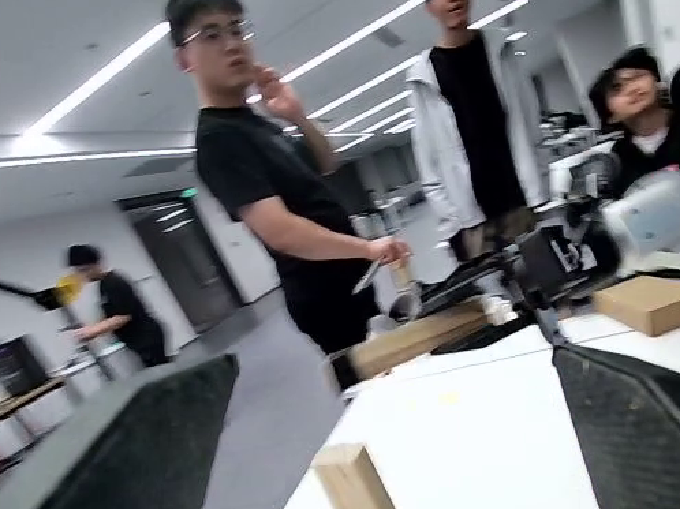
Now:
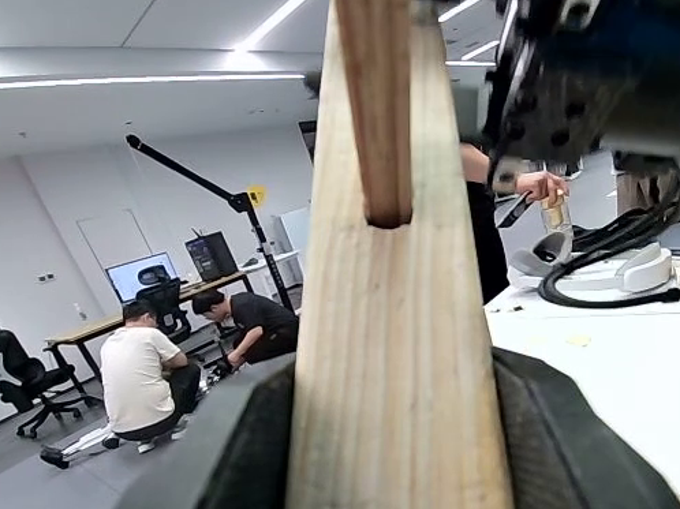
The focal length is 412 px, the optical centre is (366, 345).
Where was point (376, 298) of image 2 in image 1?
moved
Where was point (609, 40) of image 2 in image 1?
moved
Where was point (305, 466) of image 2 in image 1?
moved
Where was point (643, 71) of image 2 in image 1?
moved
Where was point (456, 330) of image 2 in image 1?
moved
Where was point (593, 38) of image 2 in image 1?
moved
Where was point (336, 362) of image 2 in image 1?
moved
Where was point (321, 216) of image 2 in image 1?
moved
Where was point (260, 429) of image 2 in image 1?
on the gripper
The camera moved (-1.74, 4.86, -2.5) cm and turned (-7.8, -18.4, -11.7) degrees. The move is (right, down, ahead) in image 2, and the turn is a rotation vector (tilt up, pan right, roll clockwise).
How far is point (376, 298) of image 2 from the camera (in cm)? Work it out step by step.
In image 1: it moved, so can't triangulate
Depth: about 8.8 cm
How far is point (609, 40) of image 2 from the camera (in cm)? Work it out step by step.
In image 1: it moved, so can't triangulate
Depth: about 16.5 cm
